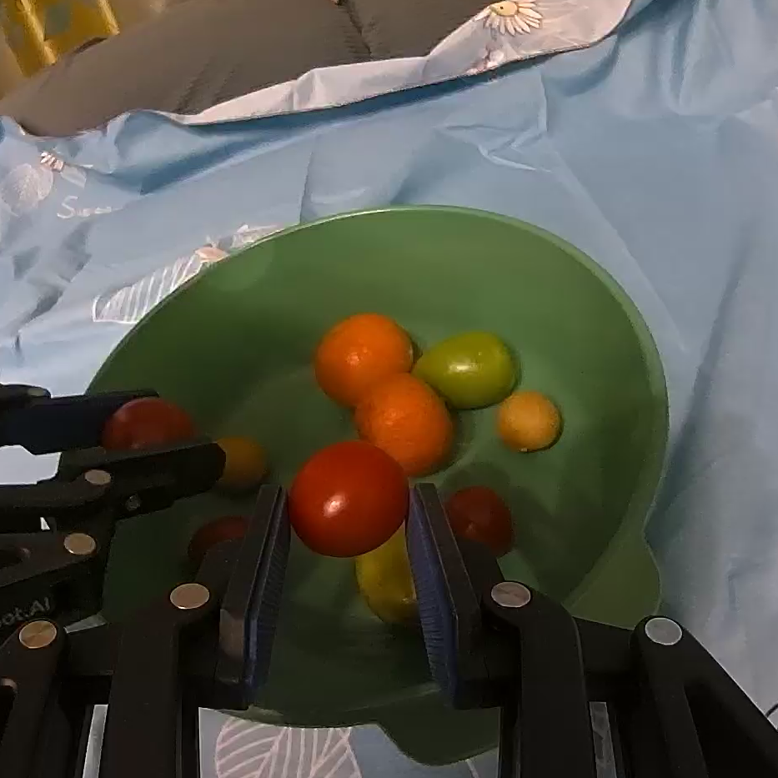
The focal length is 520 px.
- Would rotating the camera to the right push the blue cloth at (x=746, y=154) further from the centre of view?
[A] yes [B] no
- B
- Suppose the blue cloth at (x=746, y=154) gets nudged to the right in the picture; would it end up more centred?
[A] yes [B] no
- B
